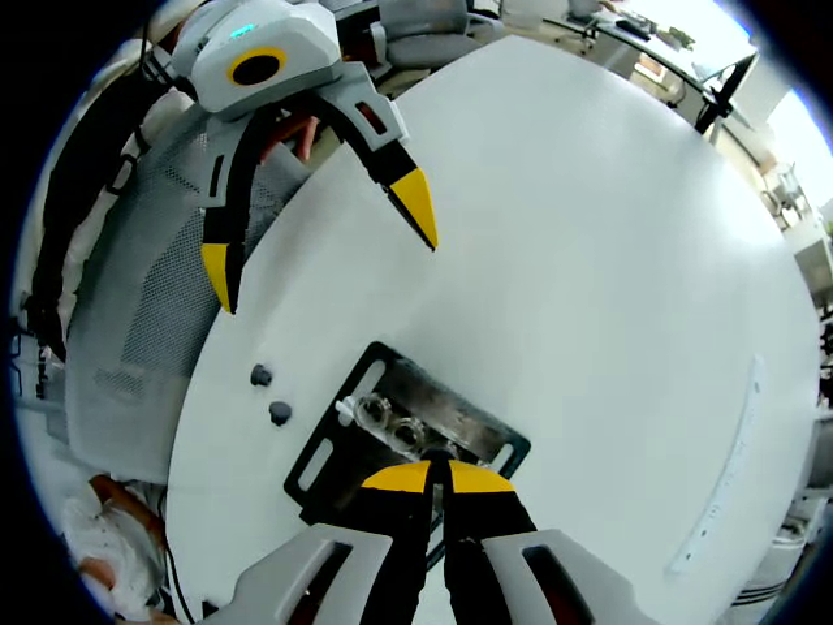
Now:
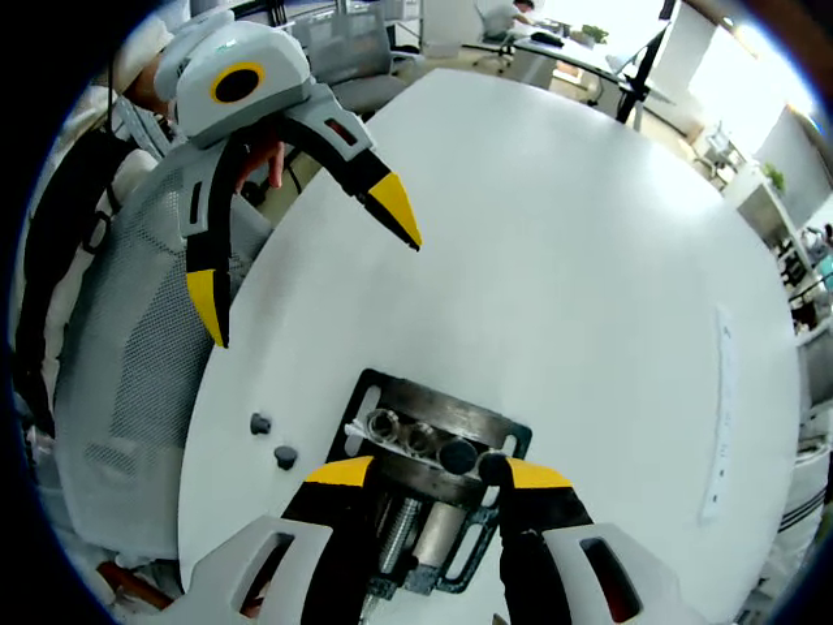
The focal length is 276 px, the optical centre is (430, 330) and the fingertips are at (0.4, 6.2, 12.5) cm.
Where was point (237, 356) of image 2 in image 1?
[249, 305]
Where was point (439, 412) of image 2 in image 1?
[435, 410]
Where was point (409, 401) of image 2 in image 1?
[408, 391]
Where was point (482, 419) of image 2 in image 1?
[477, 428]
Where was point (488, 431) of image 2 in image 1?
[481, 442]
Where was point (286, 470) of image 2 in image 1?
[279, 426]
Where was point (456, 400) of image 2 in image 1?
[457, 400]
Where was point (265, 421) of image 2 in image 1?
[267, 374]
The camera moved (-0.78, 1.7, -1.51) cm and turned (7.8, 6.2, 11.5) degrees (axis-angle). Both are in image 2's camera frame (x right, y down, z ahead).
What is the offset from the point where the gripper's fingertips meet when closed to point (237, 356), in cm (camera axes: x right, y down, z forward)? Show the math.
Same point in image 1: (249, 305)
Lens distortion: too large to triangulate
Depth by eye ≈ 21.3 cm
Right of the camera ≈ -18.2 cm
Down from the camera ≈ 2.4 cm
From the fingertips = (right, down, depth) - fingertips = (-18.2, 2.4, 21.3) - (0.4, 6.2, 12.5) = (-18.6, -3.8, 8.8) cm
If I closed now, would that point be between the fingertips? no
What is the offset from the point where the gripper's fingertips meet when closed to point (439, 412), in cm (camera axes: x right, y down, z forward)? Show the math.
Same point in image 1: (435, 410)
Lens distortion: small
Corrected for the turn = (435, 410) rotated by (-7.8, -6.2, -11.5) degrees = (425, 453)
Disparity in y = 453 - 412 = 41 px
Pixels from centre = 453 - 330 = 123 px
Depth = (focal length × move down - pixels from centre × move ahead) / disparity = (276 × 1.7 - 123 × (-1.51)) / 41 = (469.2 - (-185.73)) / 41 = 654.93 / 41 = 16.0 cm
Right of the camera = (x - centre x) × depth / focal length = (439 - 430) × 16.0 / 276 = 0.5 cm
Down from the camera = (y - centre y) × depth / focal length = (412 - 330) × 16.0 / 276 = 4.8 cm
From the fingertips = (right, down, depth) - fingertips = (0.5, 4.8, 16.0) - (0.4, 6.2, 12.5) = (0.1, -1.4, 3.5) cm
If I closed now, would that point be between the fingertips? no
